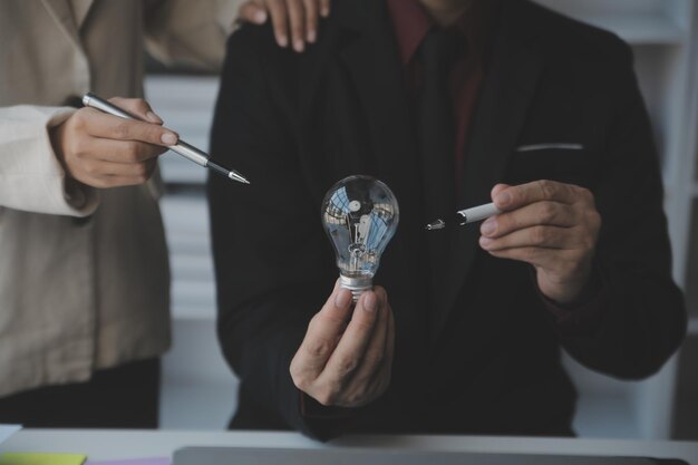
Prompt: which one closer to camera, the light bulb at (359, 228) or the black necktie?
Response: The light bulb

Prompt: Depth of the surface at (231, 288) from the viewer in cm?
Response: 137 cm

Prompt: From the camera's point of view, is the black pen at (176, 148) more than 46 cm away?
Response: Yes

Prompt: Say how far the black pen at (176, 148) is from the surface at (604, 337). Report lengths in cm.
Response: 51 cm

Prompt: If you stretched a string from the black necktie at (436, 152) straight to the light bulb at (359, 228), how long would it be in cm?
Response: 31 cm

